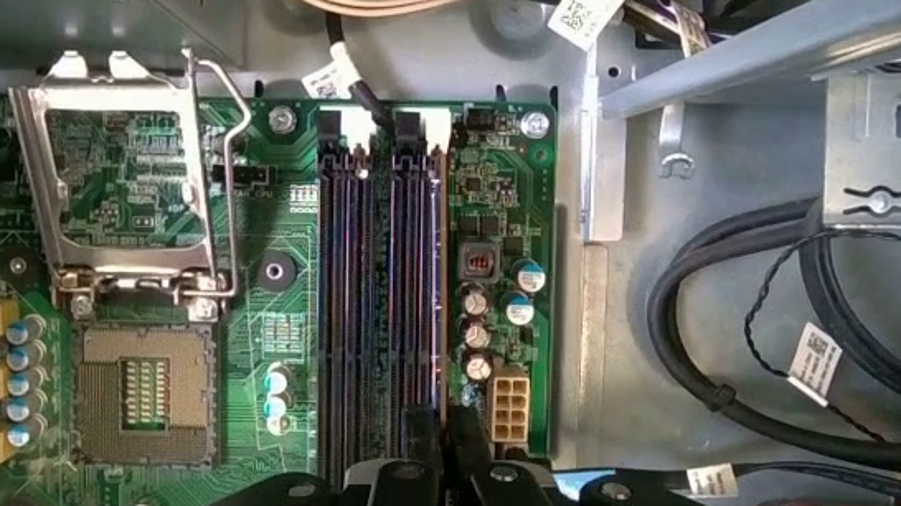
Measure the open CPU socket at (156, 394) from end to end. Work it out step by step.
Actual span ≈ 4.0 cm
Opposite edges: (76, 394), (215, 394)
Span in pixels = 215 - 76 = 139 px
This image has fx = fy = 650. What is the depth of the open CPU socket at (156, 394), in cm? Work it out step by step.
Depth = focal length × actual span / span in pixels = 650 × 4.0 / 139 = 18.7 cm
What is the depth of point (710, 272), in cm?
20.5
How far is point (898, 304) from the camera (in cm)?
20.0
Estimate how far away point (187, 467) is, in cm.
19.1
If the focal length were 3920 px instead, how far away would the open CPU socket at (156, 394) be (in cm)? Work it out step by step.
Depth = focal length × actual span / span in pixels = 3920 × 4.0 / 139 = 112.8 cm
